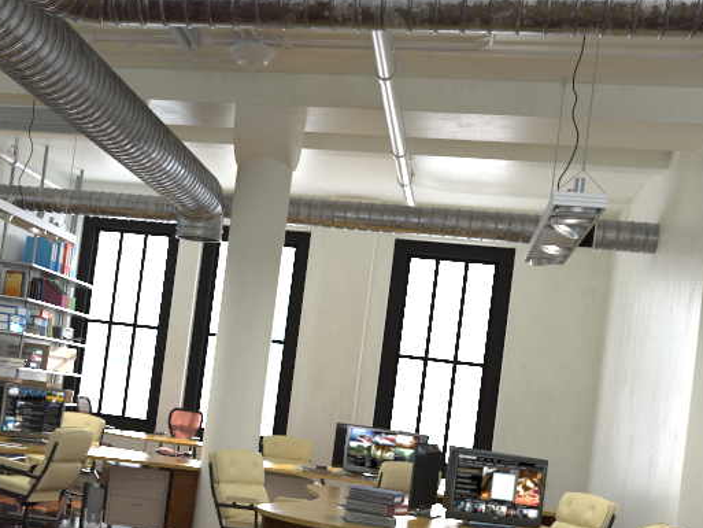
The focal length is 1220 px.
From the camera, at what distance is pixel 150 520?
11.6 metres

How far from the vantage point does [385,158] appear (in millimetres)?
14393

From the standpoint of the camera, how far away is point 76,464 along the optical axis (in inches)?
399

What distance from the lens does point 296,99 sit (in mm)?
11501

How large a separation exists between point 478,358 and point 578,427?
809cm

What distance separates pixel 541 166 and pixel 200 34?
5.17m

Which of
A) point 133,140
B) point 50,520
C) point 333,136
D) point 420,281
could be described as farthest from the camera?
point 420,281

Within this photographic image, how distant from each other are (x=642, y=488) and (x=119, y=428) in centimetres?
824

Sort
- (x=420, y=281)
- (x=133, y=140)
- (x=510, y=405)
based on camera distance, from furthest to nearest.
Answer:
1. (x=420, y=281)
2. (x=510, y=405)
3. (x=133, y=140)

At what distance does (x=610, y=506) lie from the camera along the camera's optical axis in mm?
11062

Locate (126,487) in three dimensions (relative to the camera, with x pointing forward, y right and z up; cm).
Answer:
(1152, -207, -213)

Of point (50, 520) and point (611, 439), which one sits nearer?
point (50, 520)

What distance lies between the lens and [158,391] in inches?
725

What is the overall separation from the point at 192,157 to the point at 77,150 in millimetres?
4709

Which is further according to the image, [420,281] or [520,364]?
[420,281]

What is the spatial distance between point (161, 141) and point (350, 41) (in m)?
1.72

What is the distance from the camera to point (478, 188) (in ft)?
54.6

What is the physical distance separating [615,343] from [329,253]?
3.98 metres

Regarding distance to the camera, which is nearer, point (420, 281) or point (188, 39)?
point (188, 39)

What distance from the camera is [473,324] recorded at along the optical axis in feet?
85.0

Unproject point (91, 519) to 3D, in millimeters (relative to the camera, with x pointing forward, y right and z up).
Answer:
(11286, -2366, -2410)

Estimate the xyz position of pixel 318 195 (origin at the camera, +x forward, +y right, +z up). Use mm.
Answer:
(18217, -478, 985)

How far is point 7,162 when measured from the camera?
1506 cm
